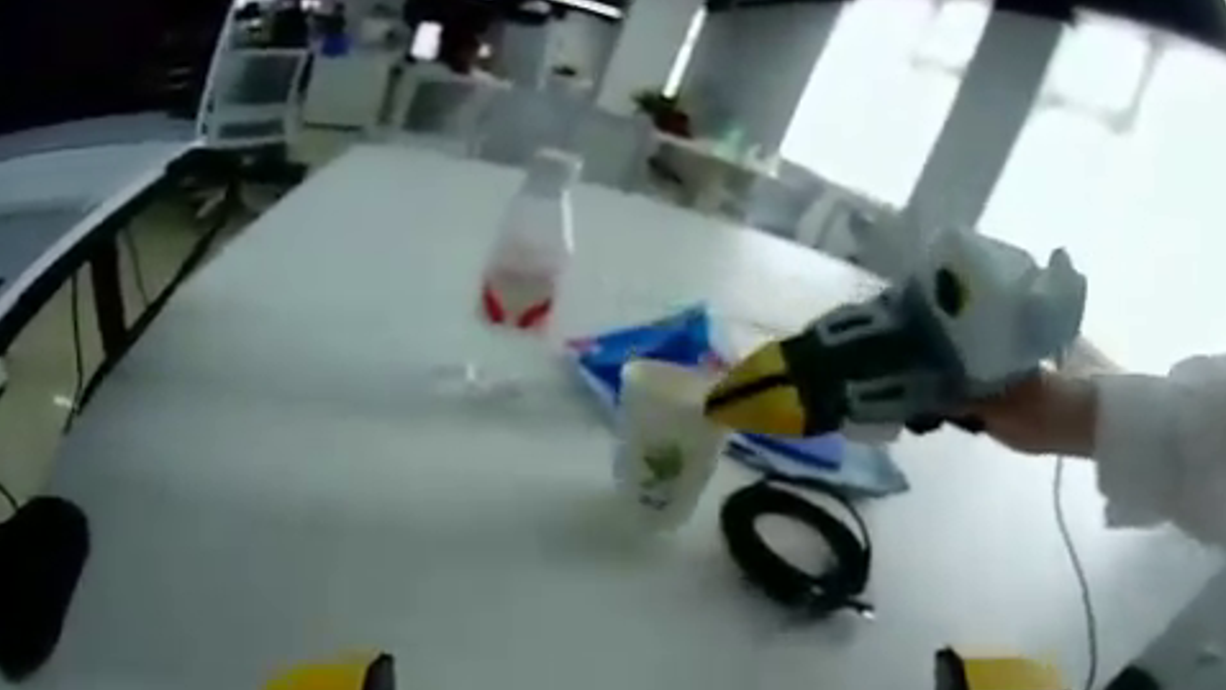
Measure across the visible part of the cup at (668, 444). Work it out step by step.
True span ~ 5.7 cm
Edges: (620, 442), (725, 447)
Apparent span = sqrt((725 - 620)**2 + (447 - 442)**2) = 105 px
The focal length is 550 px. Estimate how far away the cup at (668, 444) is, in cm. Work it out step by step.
Distance from the camera = focal length * true span / apparent span = 550 * 5.7 / 105 = 29.9 cm
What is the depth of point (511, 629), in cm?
24.4
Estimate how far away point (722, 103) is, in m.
4.876
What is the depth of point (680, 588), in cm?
30.1
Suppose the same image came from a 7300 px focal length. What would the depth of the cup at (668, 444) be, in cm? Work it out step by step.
Distance from the camera = focal length * true span / apparent span = 7300 * 5.7 / 105 = 396.3 cm
